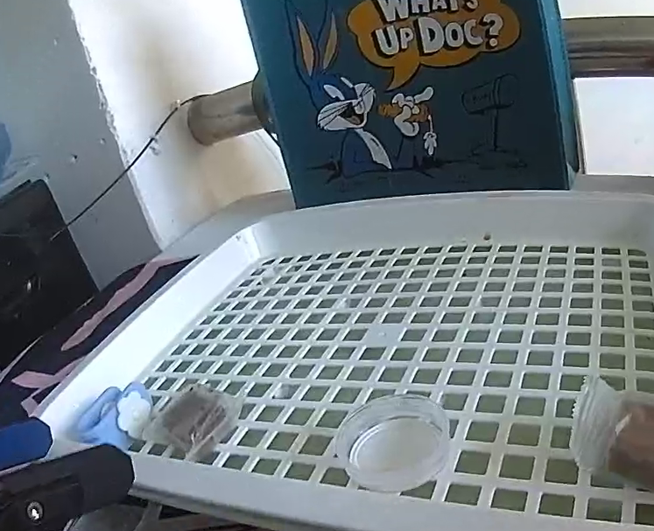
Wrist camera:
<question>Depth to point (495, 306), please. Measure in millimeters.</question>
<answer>260 millimeters.</answer>
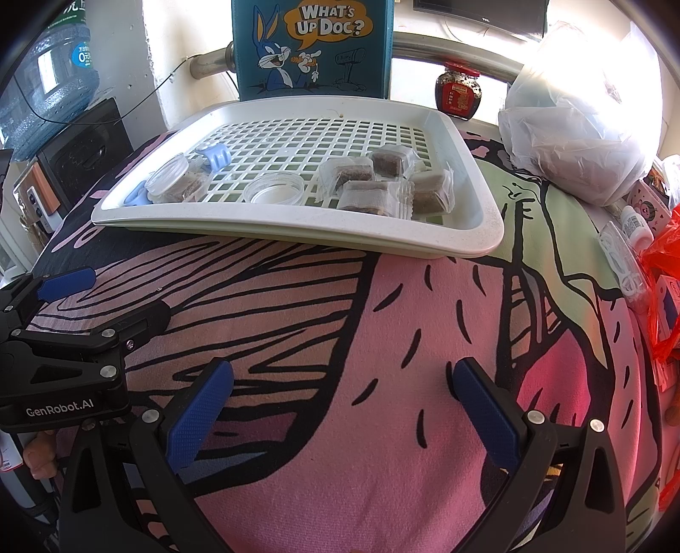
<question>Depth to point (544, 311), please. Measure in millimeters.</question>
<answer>126 millimeters.</answer>
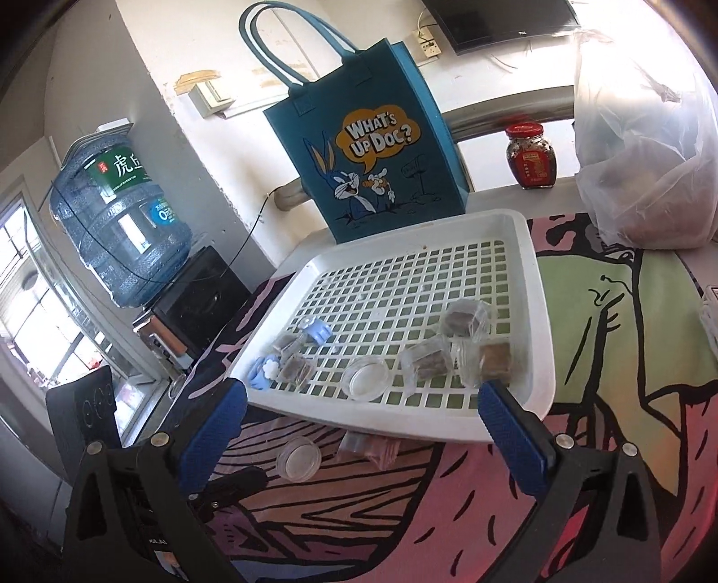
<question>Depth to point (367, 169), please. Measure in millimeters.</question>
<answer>418 millimeters.</answer>
